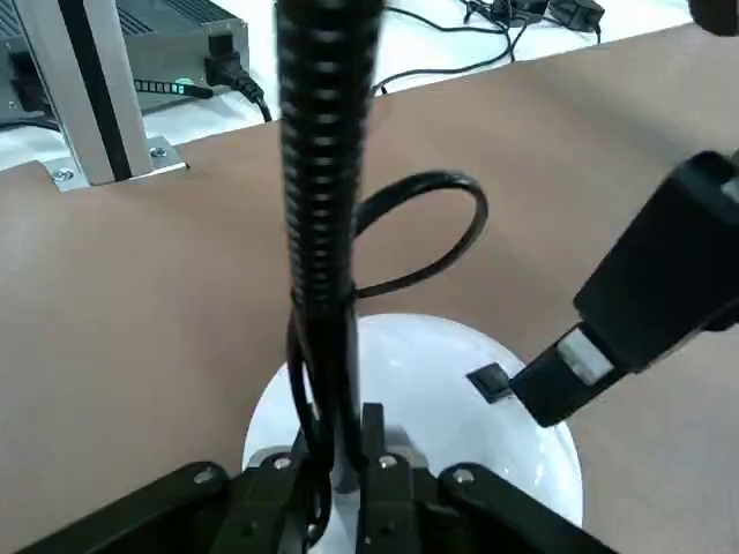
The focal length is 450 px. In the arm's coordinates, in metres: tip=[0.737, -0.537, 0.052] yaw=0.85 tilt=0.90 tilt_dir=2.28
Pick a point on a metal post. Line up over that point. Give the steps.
Metal post: at (81, 92)
Where the gripper would land: (335, 474)
Offset right in the picture ≈ -0.152 m
Offset up in the picture ≈ 0.164 m
Picture right, in the arm's axes = (cos(yaw), sin(yaw)) = (cos(0.85), sin(0.85)) = (0.660, 0.751)
Picture up, in the arm's axes = (-sin(yaw), cos(yaw)) = (-0.751, 0.660)
Move = offset right × picture right + offset up × picture up = -0.152 × (0.660, 0.751) + 0.164 × (-0.751, 0.660) = (-0.223, -0.006) m
New position = tip + move = (0.737, -0.537) + (-0.223, -0.006) = (0.514, -0.543) m
Distance to move = √((-0.223)² + (-0.006)²) = 0.223 m
Lined up to begin with (within 0.02 m)? 0.223 ≥ 0.02, so no
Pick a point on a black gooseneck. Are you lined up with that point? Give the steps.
Black gooseneck: at (323, 173)
Where the gripper would land: (335, 474)
Offset right in the picture ≈ -0.015 m
Offset up in the picture ≈ -0.020 m, ignoring height (the point only appears above the landing spot because of the viewpoint)
Picture right, in the arm's axes = (cos(yaw), sin(yaw)) = (cos(0.85), sin(0.85)) = (0.660, 0.751)
Picture up, in the arm's axes = (-sin(yaw), cos(yaw)) = (-0.751, 0.660)
Move = offset right × picture right + offset up × picture up = -0.015 × (0.660, 0.751) + (-0.020) × (-0.751, 0.660) = (0.005, -0.024) m
New position = tip + move = (0.737, -0.537) + (0.005, -0.024) = (0.742, -0.561) m
Distance to move = √(0.005² + (-0.024)²) = 0.025 m
Lined up (within 0.02 m)? 0.025 ≥ 0.02, so no
